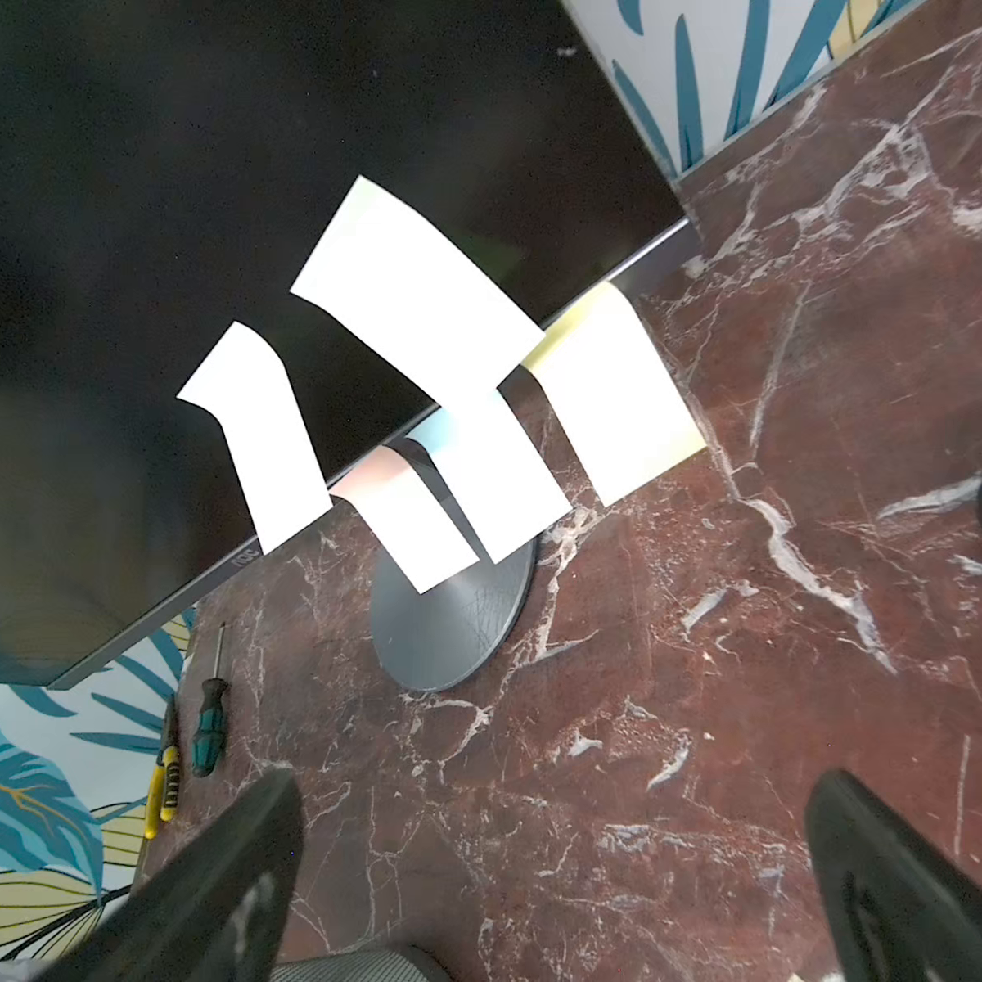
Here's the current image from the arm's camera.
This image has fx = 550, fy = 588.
Please say if the pale sticky note @ [628, 424] is on the left or right of the tool. Answer: right
In the wrist image, what vertical offset does the pale sticky note @ [628, 424] have from the end effector's pointing axis? Answer: up 0.7 centimeters
How far is the pale sticky note @ [628, 424] from me, looking through this camera? Answer: 22.6 centimeters
